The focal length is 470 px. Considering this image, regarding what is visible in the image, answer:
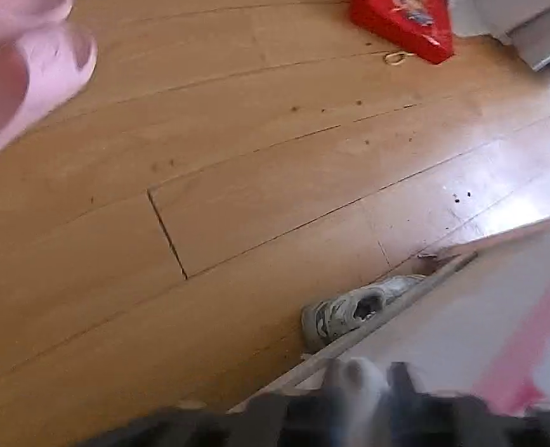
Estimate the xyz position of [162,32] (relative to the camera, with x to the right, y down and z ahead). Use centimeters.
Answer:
(-18.9, -30.1, 69.7)

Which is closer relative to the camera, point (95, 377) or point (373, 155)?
point (95, 377)

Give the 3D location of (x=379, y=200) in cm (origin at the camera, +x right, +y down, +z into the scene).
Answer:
(18.4, -4.3, 82.6)

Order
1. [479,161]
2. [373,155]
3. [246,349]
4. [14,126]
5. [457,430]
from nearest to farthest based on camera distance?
1. [457,430]
2. [14,126]
3. [246,349]
4. [373,155]
5. [479,161]

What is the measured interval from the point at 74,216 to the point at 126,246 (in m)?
0.08

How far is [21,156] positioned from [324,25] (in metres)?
0.60

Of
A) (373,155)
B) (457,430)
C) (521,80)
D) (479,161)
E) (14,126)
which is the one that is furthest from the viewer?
(521,80)

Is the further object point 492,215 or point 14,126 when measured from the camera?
point 492,215

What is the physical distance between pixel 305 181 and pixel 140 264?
0.978 feet

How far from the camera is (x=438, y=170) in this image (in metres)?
0.92

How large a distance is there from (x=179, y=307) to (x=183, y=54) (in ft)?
1.27

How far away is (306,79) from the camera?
0.81 m

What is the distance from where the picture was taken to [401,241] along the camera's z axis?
2.729ft

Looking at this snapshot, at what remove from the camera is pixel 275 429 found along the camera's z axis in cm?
8.3

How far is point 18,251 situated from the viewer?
0.54 m

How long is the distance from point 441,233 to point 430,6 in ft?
1.70

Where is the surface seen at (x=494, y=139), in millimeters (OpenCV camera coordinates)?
(529, -216, 1059)

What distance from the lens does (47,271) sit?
55.0cm

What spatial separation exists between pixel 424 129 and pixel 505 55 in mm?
533

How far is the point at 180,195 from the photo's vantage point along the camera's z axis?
25.89 inches

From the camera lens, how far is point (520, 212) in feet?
3.43

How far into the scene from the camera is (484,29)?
44.64 inches
